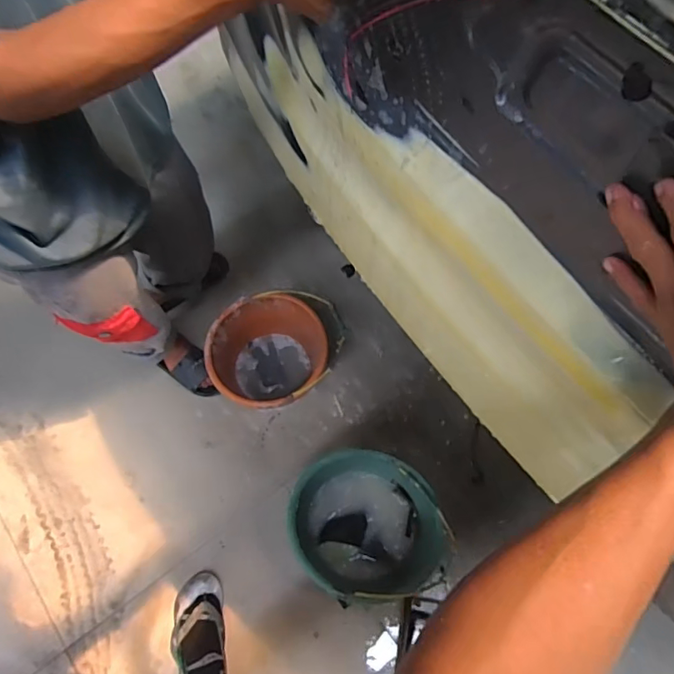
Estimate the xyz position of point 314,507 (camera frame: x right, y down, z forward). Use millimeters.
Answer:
(-55, 386, 1140)

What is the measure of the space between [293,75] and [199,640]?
110.6 centimetres

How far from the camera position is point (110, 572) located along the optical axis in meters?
1.15

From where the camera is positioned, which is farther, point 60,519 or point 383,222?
point 60,519

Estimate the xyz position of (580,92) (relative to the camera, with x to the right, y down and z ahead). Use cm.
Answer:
(17.1, -17.3, 38.2)

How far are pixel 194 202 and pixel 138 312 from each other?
0.24m

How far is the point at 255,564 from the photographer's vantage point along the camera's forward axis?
1.19 metres

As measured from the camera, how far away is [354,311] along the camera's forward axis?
1429 millimetres

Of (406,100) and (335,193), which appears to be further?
(335,193)

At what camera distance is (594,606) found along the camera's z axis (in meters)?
0.28

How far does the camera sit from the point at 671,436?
1.020ft

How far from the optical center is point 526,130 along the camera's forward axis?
0.42 m

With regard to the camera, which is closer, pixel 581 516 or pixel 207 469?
pixel 581 516

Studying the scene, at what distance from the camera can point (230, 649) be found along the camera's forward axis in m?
1.09

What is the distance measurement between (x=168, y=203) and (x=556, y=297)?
62.7 centimetres

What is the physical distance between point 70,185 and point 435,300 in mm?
422

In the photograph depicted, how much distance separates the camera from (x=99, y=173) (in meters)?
0.57

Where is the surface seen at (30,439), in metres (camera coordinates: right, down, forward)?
(-0.786, 0.263, 1.243)

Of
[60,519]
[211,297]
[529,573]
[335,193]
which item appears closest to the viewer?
[529,573]

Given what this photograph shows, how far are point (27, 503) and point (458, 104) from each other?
129.3 centimetres

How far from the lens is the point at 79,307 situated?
704 millimetres

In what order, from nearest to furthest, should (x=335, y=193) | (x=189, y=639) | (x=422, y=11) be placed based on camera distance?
(x=422, y=11), (x=335, y=193), (x=189, y=639)

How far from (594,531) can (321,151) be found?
0.51m
